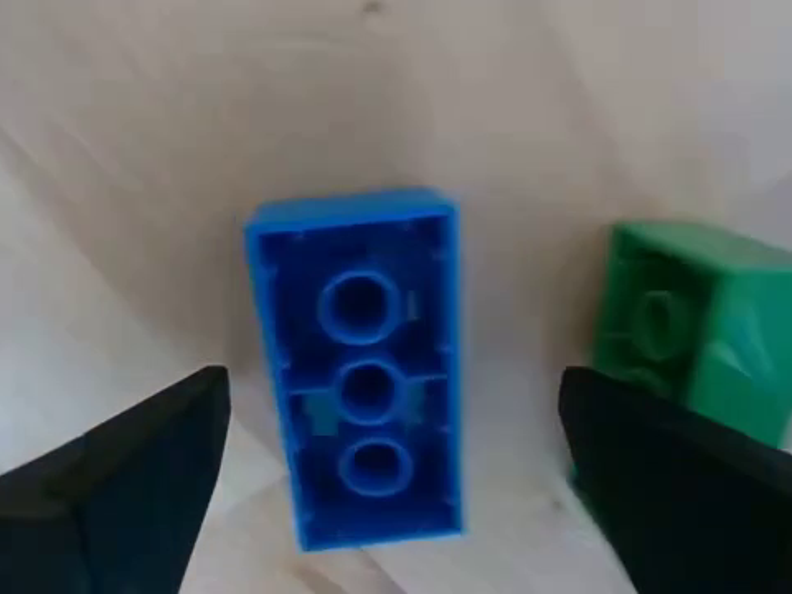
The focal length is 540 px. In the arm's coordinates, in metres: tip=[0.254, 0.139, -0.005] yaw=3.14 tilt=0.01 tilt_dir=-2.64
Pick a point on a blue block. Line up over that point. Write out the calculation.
Blue block: at (358, 372)
Where the gripper would land: (403, 385)
Gap right in the picture ≈ -0.010 m
Gap up in the picture ≈ 0.007 m
Picture right, in the arm's axes = (cos(yaw), sin(yaw)) = (cos(3.14), sin(3.14)) = (-1.000, 0.002)
Picture up, in the arm's axes = (-sin(yaw), cos(yaw)) = (-0.002, -1.000)
Move = gap right * picture right + gap up * picture up = -0.010 * (-1.000, 0.002) + 0.007 * (-0.002, -1.000) = (0.010, -0.007) m
Goal = tip + move = (0.254, 0.139) + (0.010, -0.007) = (0.264, 0.132) m
Length of the move = sqrt(0.010^2 + (-0.007)^2) = 0.012 m
Lined up before moving (within 0.02 m)? 0.012 < 0.02, so yes
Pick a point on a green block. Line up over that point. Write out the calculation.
Green block: at (710, 322)
Where the gripper would land: (403, 385)
Gap right in the picture ≈ 0.043 m
Gap up in the picture ≈ 0.023 m
Picture right, in the arm's axes = (cos(yaw), sin(yaw)) = (cos(3.14), sin(3.14)) = (-1.000, 0.002)
Picture up, in the arm's axes = (-sin(yaw), cos(yaw)) = (-0.002, -1.000)
Move = gap right * picture right + gap up * picture up = 0.043 * (-1.000, 0.002) + 0.023 * (-0.002, -1.000) = (-0.043, -0.023) m
Goal = tip + move = (0.254, 0.139) + (-0.043, -0.023) = (0.211, 0.116) m
Length of the move = sqrt((-0.043)^2 + (-0.023)^2) = 0.049 m
Lined up before moving (within 0.02 m)? 0.049 >= 0.02, so no
